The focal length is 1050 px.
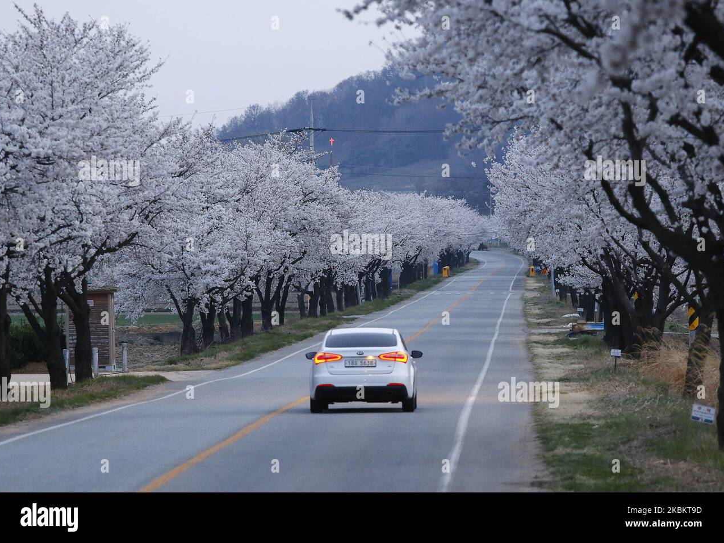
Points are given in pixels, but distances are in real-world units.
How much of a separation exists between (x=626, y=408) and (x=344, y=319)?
146ft

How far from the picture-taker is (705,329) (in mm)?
19990

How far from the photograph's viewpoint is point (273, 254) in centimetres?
4856

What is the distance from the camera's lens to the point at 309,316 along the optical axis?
71.7 metres

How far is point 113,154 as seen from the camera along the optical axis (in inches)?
927

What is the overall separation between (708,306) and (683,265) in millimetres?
7402

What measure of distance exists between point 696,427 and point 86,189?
45.7ft

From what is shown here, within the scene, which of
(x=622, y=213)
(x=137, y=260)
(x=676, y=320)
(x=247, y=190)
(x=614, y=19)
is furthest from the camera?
(x=676, y=320)

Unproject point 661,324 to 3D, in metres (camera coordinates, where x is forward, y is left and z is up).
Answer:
(28.32, -8.07, -1.43)

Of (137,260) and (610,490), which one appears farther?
(137,260)

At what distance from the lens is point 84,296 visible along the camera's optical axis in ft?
94.7

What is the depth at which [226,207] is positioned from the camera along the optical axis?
4409 centimetres

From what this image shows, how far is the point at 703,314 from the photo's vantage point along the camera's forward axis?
20.5 m

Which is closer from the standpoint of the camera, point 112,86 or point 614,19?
point 614,19

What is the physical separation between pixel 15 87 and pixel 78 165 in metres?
2.27

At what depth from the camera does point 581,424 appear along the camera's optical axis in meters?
16.8

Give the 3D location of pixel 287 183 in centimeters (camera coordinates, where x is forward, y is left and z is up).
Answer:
(5256, 372, 441)

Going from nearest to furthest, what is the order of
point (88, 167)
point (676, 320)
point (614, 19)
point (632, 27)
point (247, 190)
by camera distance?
point (632, 27) < point (614, 19) < point (88, 167) < point (247, 190) < point (676, 320)

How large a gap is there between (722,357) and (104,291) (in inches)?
1139

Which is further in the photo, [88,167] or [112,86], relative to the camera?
[112,86]

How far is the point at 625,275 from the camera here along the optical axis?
31.2 m

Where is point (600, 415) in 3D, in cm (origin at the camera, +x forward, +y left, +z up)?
(1793, -406, -245)

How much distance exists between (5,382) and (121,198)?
527 centimetres
